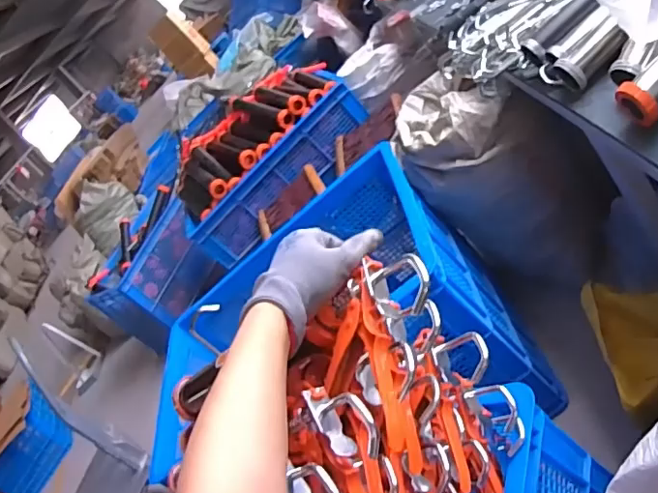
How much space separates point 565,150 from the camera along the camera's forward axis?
3.946 ft

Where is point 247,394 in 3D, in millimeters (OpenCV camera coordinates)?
(-57, 97, 387)

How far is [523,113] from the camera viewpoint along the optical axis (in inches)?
45.32

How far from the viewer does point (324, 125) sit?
1.995 meters

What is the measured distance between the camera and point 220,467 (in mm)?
332

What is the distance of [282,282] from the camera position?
1.578ft

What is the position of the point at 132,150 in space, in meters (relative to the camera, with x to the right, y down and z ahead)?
(-1.327, -0.616, 3.773)

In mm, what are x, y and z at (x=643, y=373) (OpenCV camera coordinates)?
(532, 227, 904)

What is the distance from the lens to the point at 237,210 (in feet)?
6.609

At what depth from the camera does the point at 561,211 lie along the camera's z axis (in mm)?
1230

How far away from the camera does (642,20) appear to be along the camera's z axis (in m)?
0.543

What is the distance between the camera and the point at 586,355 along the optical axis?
117.3 centimetres
